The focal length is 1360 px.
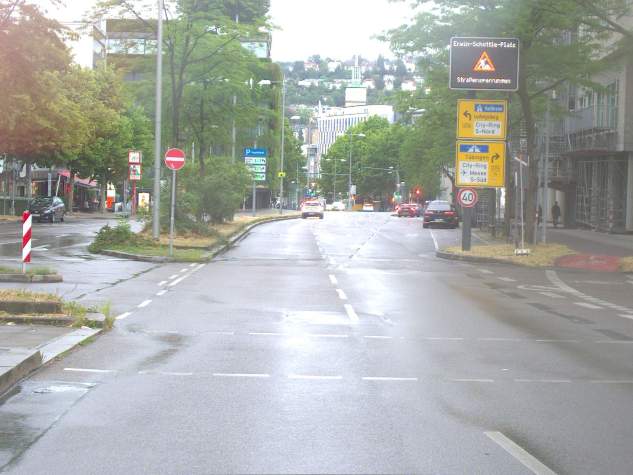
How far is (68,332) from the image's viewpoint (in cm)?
1600

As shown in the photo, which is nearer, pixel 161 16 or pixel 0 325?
pixel 0 325

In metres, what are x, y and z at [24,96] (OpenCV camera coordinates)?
(-15.23, -7.29, 70.68)

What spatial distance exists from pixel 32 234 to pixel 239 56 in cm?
2331

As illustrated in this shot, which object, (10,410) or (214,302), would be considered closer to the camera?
(10,410)

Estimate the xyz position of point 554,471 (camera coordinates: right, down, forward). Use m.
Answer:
(1.43, 1.40, 8.18)

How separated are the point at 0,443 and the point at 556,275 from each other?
82.5 ft

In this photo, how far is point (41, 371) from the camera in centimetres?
1217

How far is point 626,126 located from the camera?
67624 mm

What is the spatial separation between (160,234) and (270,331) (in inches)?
1237

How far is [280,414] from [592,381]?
3820 millimetres

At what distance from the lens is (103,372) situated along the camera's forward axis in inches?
495

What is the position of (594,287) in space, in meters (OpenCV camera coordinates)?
(5.89, 1.06, 28.79)

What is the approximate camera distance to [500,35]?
43301 millimetres

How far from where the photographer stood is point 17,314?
16870mm

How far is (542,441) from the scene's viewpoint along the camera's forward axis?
30.2ft

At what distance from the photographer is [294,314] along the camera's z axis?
19830 mm

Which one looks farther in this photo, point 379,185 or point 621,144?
point 621,144

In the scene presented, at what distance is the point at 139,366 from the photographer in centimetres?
1312

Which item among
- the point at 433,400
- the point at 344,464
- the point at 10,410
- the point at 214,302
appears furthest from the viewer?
the point at 214,302

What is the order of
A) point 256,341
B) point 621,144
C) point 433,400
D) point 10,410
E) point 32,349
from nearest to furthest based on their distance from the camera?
point 10,410 → point 433,400 → point 32,349 → point 256,341 → point 621,144

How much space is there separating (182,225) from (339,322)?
30.2 meters

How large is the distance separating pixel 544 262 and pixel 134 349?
24312mm
